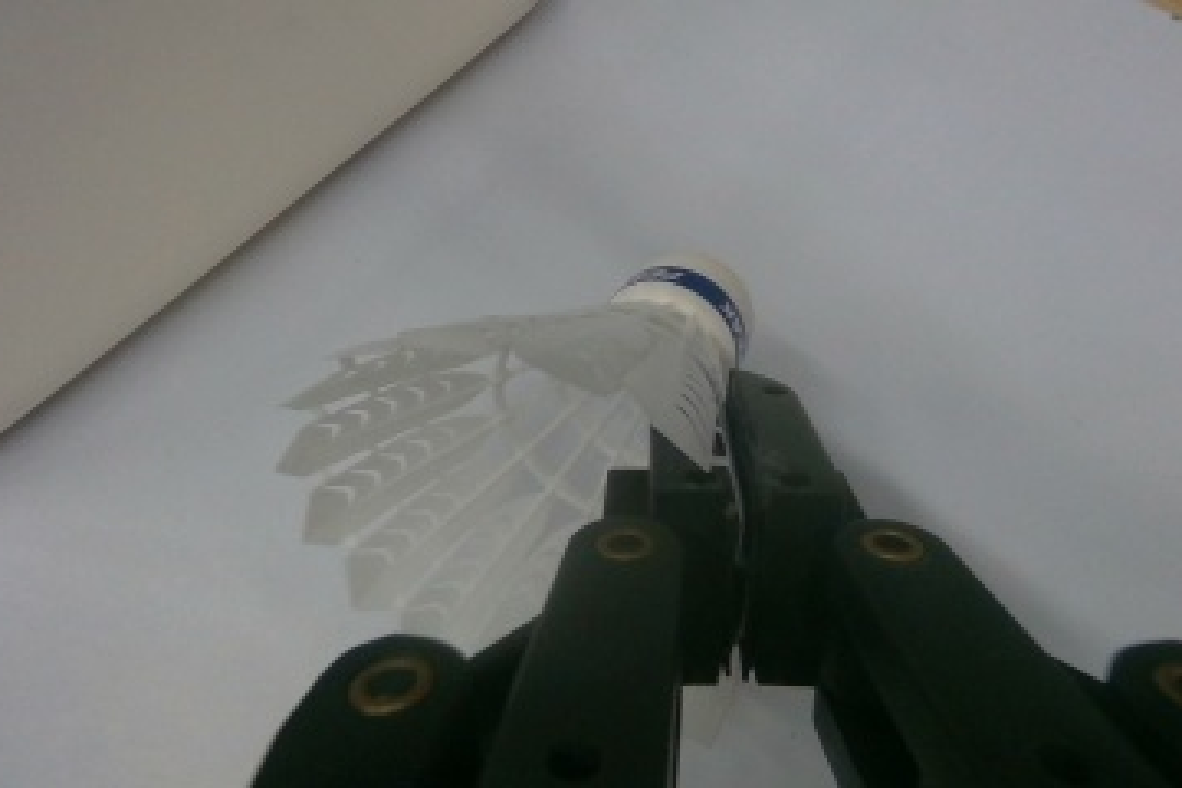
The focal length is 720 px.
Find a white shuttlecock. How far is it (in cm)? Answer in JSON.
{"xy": [484, 415], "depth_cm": 15.8}
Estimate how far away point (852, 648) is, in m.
0.07
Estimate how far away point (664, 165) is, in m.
0.20
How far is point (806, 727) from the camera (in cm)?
14.7
